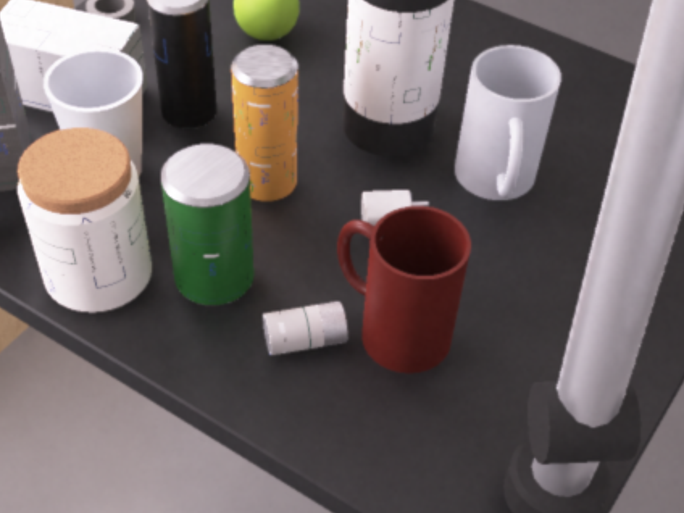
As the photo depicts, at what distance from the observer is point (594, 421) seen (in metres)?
0.629

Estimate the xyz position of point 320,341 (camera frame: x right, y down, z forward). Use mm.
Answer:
(-17, 66, 793)

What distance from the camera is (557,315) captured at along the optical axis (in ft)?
2.770

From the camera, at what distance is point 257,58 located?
0.837 metres

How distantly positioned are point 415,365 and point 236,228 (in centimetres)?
17.3

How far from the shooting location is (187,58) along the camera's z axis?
915 millimetres

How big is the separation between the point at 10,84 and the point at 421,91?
0.353m

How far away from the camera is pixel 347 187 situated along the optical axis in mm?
934

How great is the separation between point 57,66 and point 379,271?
13.70 inches

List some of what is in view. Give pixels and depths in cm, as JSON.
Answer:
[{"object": "battery", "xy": [305, 328], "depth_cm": 78.7}, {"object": "mug", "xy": [505, 121], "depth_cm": 86.5}, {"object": "cup", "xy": [97, 89], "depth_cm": 91.1}, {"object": "jar", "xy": [86, 218], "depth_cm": 74.6}]

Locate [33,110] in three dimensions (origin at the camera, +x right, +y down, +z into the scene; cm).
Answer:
(-29.7, -13.9, 98.9)

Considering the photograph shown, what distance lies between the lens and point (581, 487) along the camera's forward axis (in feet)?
2.256

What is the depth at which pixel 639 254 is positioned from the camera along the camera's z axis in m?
0.547

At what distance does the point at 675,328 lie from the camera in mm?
840
